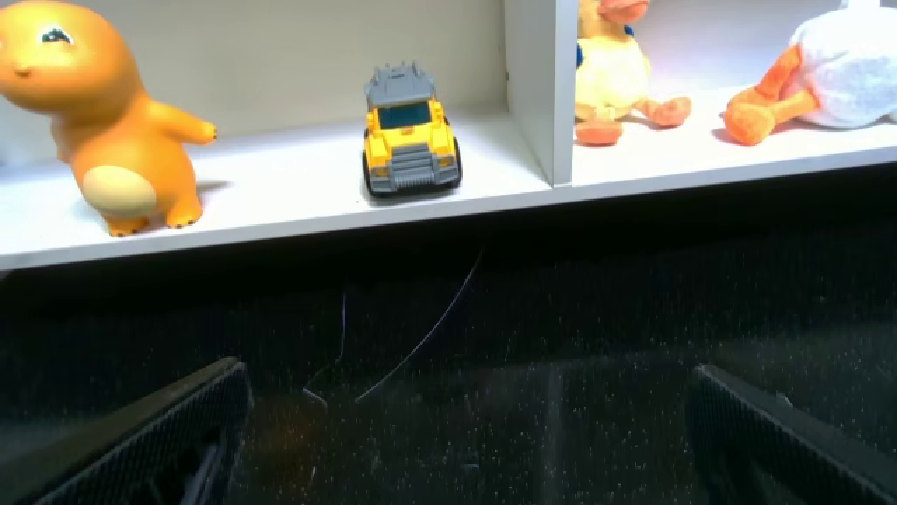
Question: Looking from the camera, should the label 'the orange dinosaur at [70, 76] is on the left of the white goose plush at [827, 86]' be rejected?
Answer: No

Question: A sideways reach starts at the orange dinosaur and ends at the white goose plush at [827, 86]. Which image direction is that, right or left?
Answer: Right

Question: Rejecting the object shown higher in the frame, which of the yellow duck plush at [614, 65] or the yellow truck would be chosen?
Answer: The yellow truck

Question: To crop this photo so the yellow duck plush at [614, 65] stays in but the yellow truck is cut off, which side should I trim from, right or left?
Answer: Left

Question: Suppose this picture is shown in an ordinary, unmirrored preview. Does the yellow duck plush at [614, 65] appear on the right or left side of the yellow truck?
Answer: Right

